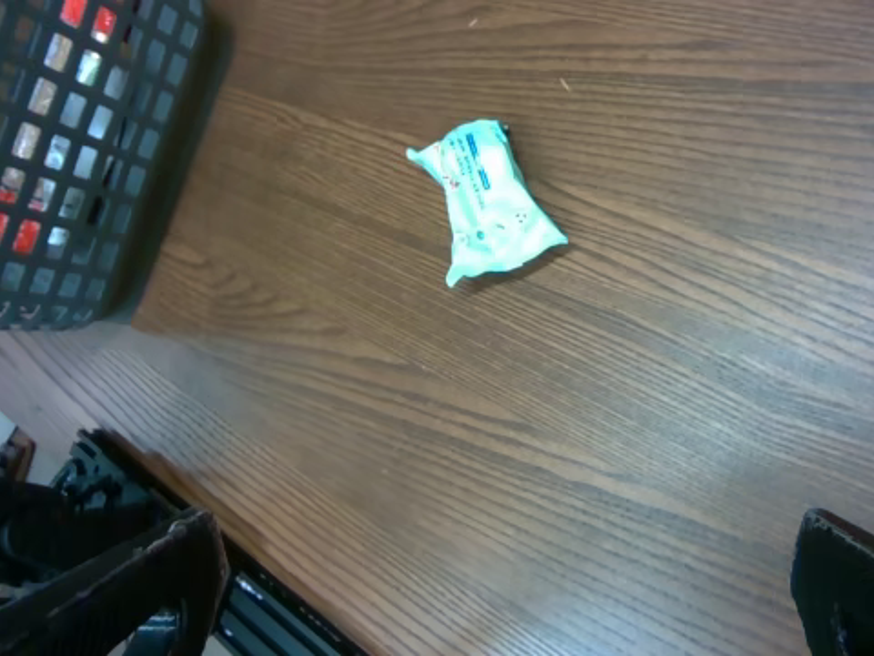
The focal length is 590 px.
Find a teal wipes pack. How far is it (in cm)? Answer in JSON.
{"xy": [503, 228], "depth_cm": 40.0}
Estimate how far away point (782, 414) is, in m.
0.341
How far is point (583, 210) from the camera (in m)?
0.409
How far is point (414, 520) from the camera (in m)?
0.430
